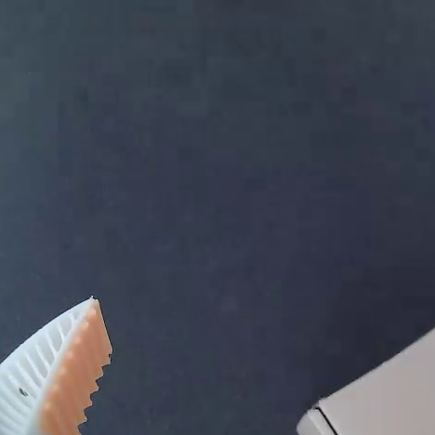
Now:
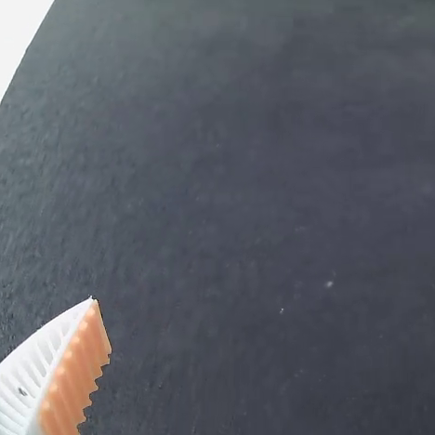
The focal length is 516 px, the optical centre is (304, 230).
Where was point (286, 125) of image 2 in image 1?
[64, 225]
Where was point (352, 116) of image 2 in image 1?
[127, 187]
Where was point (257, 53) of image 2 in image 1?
[27, 121]
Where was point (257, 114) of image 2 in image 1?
[36, 219]
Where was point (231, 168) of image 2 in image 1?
[28, 304]
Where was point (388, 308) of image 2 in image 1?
[201, 431]
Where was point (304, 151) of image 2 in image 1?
[86, 258]
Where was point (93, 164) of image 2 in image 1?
out of view
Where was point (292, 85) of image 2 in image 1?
[63, 160]
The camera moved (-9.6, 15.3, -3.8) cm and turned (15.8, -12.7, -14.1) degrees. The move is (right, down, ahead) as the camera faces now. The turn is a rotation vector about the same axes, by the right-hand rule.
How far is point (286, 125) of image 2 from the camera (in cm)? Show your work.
Match in image 1: (64, 225)
Lens distortion: too large to triangulate
Estimated depth ≈ 42.6 cm
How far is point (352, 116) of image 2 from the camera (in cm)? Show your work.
Match in image 1: (127, 187)
Lens distortion: too large to triangulate
Estimated depth ≈ 44.2 cm
